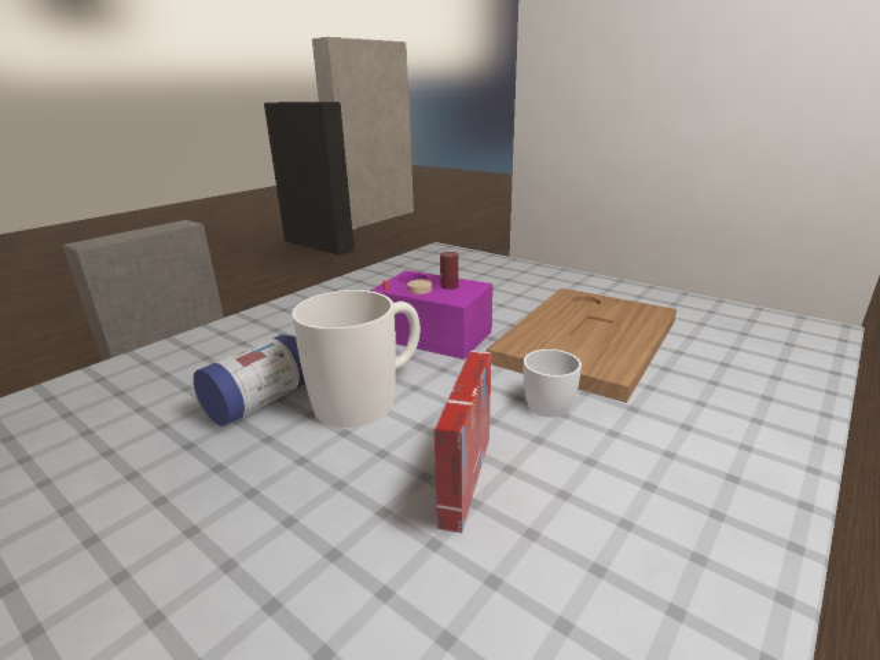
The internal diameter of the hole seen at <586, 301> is 3.4 centimeters.
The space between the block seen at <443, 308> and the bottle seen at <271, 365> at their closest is 8.0 centimeters.
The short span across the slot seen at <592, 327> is 3.0 centimeters.
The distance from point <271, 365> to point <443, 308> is 18.0 centimeters.
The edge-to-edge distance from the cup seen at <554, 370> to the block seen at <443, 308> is 9.2 centimeters.
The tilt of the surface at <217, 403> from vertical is 1°.
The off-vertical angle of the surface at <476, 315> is 0°.
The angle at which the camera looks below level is 25°.
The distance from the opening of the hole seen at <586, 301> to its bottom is 0.6 centimeters.
